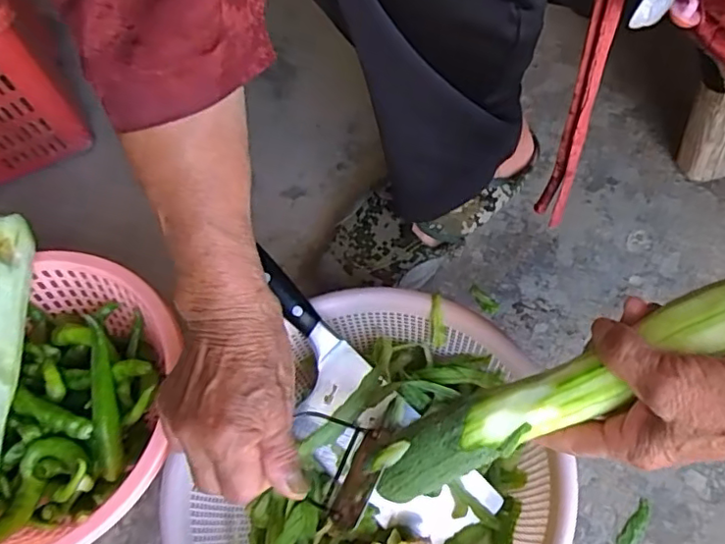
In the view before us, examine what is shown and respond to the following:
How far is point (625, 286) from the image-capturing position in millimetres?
526

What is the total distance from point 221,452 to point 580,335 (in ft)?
1.09

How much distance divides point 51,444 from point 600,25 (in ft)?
1.48

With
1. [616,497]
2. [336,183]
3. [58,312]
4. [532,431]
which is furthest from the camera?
[336,183]

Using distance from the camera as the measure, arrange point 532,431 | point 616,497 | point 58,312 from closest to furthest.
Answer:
point 532,431
point 616,497
point 58,312

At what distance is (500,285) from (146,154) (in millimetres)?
330

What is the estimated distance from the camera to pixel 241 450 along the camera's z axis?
33.2 cm

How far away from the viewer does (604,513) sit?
1.428ft

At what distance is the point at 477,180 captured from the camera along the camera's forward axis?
0.44 metres

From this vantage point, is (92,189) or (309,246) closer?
(309,246)

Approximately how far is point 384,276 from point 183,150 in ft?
0.77

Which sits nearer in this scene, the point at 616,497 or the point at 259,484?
the point at 259,484

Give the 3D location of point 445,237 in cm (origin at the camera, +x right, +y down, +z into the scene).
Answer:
(7.7, -3.0, 52.4)

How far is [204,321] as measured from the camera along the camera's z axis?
0.35m

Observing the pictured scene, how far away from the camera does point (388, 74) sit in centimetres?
31.3

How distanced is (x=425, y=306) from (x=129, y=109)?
9.55 inches

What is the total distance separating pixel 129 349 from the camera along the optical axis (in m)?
0.50

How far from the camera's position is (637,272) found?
53.1 centimetres

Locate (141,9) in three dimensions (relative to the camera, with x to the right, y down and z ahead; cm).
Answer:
(-10.5, -12.6, 31.3)

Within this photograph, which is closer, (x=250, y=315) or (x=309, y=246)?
(x=250, y=315)

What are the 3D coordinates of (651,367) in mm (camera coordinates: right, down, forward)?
(144, 47, 273)

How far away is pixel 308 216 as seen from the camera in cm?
61.6

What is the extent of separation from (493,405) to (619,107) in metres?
0.45
